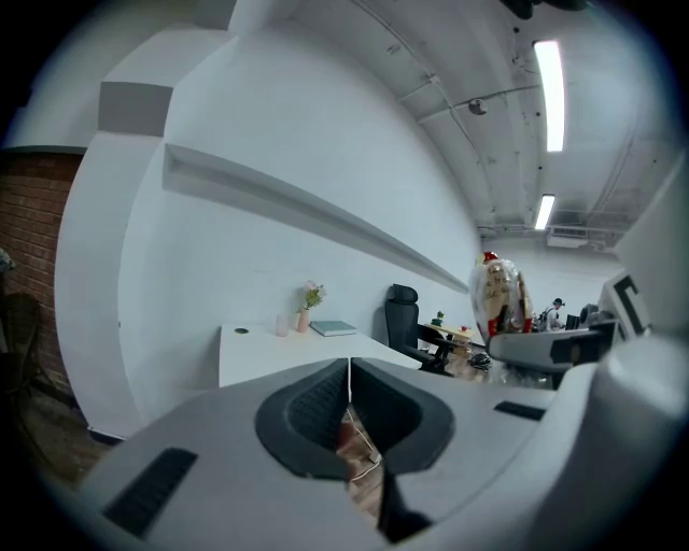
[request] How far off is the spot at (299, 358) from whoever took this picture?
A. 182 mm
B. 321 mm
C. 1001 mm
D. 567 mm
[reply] D
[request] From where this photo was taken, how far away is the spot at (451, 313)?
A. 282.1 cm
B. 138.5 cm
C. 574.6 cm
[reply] A
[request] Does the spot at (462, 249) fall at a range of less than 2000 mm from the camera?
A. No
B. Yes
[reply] A
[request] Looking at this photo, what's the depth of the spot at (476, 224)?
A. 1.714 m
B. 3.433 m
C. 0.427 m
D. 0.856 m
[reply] B
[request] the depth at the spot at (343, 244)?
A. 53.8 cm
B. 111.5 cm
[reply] B
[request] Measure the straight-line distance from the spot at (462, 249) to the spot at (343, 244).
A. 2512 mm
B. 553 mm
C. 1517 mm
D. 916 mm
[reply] A
